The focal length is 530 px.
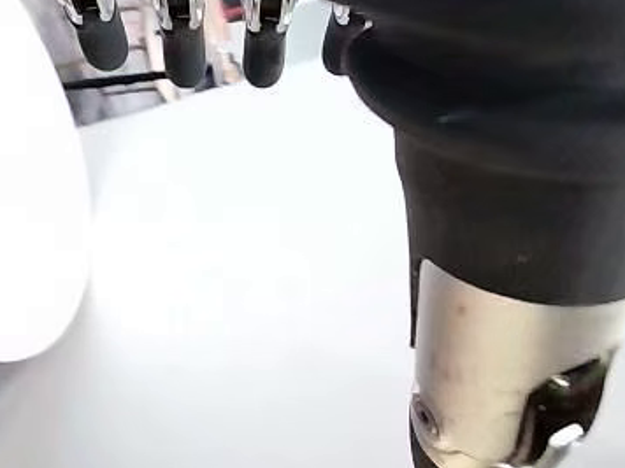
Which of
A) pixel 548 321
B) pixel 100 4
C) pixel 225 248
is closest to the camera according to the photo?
pixel 548 321

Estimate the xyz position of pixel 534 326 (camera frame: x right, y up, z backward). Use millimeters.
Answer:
(32, -13, -84)

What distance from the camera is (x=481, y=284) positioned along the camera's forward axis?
83 mm

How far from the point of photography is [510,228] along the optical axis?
0.075 m

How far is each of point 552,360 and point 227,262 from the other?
0.811 meters

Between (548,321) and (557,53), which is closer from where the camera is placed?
(557,53)

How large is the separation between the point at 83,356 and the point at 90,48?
0.755 metres

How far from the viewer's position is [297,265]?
33.45 inches

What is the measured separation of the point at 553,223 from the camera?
73mm

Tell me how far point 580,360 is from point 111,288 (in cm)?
88.7

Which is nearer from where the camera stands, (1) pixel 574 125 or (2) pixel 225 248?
(1) pixel 574 125

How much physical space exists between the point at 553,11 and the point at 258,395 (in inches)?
28.66

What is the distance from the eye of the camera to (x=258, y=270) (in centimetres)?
85.4

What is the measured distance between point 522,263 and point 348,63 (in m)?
0.038

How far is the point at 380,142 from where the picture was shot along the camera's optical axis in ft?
3.247

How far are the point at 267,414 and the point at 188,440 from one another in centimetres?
11.3

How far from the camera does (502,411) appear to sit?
0.097 m

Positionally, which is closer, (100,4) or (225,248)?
(100,4)

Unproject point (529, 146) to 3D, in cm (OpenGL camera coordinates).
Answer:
(2.4, 1.0, -6.4)

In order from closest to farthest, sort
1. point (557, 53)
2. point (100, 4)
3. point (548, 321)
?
point (557, 53) < point (548, 321) < point (100, 4)

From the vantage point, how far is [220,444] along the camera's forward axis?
0.705 metres

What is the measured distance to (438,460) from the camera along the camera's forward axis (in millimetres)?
113

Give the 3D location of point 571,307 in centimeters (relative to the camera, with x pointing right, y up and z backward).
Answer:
(3.6, -1.0, -8.1)
